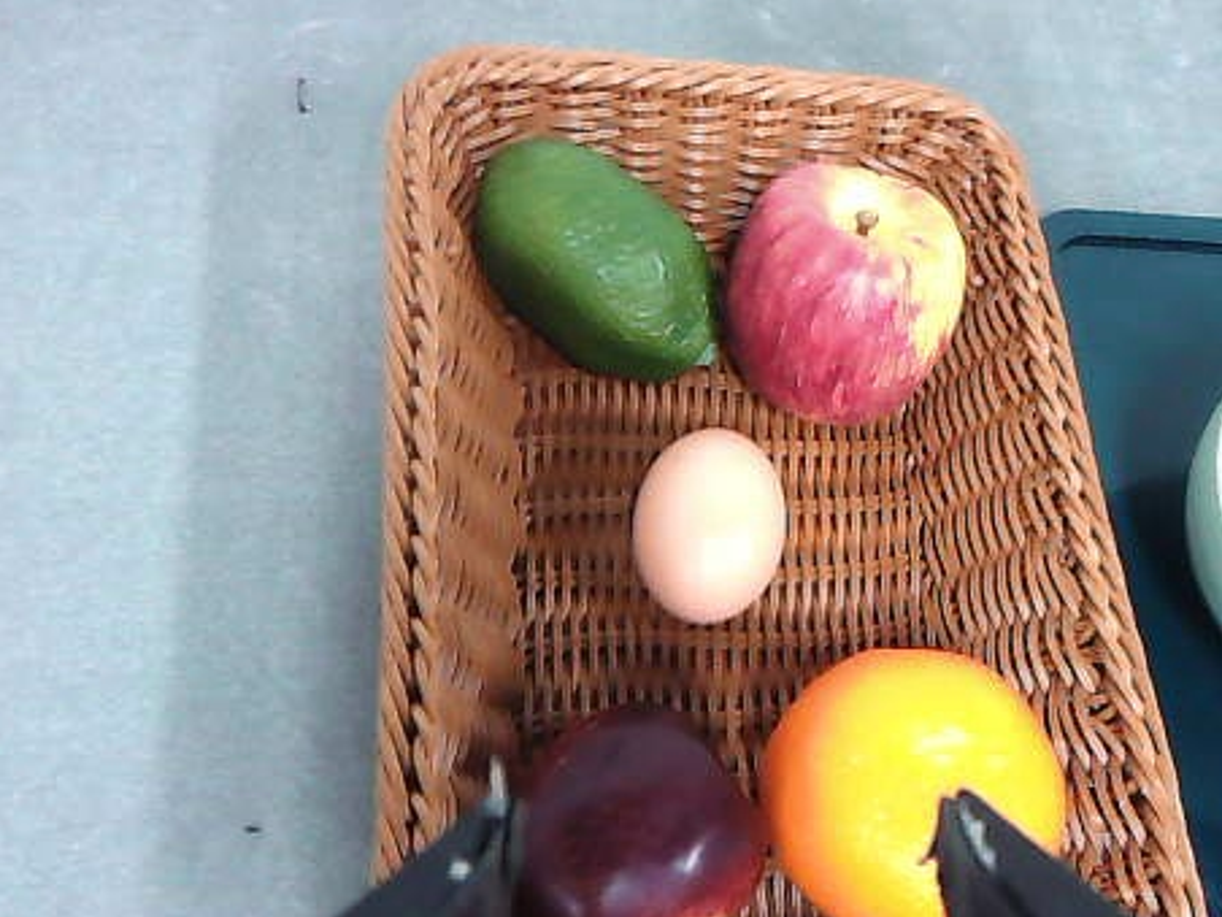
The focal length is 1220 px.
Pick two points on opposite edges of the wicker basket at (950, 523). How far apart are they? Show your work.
Real span ≈ 19.8 cm
Edges: (388, 497), (1104, 509)
Apparent span = √((1104 − 388)² + (509 − 497)²) = 716 px
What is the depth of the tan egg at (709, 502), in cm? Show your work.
Real span ≈ 5.7 cm
Edges: (709, 431), (709, 623)
Apparent span = 623 − 431 = 192 px
Distance = focal length × real span ÷ apparent span = 1220 × 5.7 ÷ 192 = 36.2 cm
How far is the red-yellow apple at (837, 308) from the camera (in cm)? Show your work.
Real span ≈ 7.5 cm
Edges: (803, 414), (882, 176)
Apparent span = √((882 − 803)² + (414 − 176)²) = 251 px
Distance = focal length × real span ÷ apparent span = 1220 × 7.5 ÷ 251 = 36.5 cm
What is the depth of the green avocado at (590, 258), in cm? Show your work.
Real span ≈ 8.5 cm
Edges: (487, 172), (712, 359)
Apparent span = √((712 − 487)² + (359 − 172)²) = 293 px
Distance = focal length × real span ÷ apparent span = 1220 × 8.5 ÷ 293 = 35.4 cm
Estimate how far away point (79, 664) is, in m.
0.339
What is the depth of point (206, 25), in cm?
43.5
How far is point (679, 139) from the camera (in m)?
0.397
